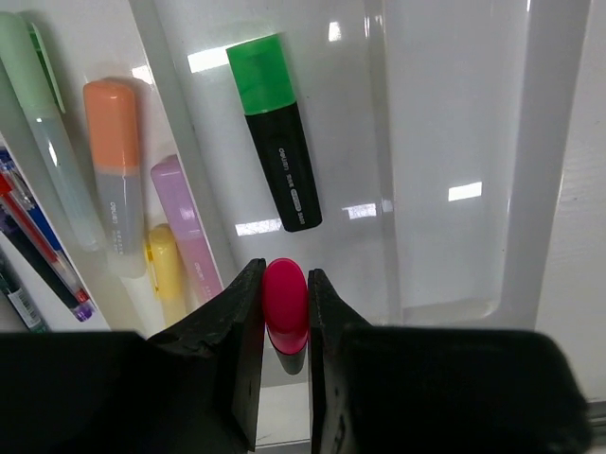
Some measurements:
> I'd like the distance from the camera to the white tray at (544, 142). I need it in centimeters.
21.4 cm
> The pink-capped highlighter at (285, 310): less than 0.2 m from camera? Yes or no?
yes
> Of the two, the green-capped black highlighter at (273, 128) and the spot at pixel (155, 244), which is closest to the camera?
the green-capped black highlighter at (273, 128)
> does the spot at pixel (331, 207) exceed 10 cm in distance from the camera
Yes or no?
yes
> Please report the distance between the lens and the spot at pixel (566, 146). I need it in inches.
8.6 in
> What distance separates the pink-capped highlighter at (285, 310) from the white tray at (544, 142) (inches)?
7.5 in
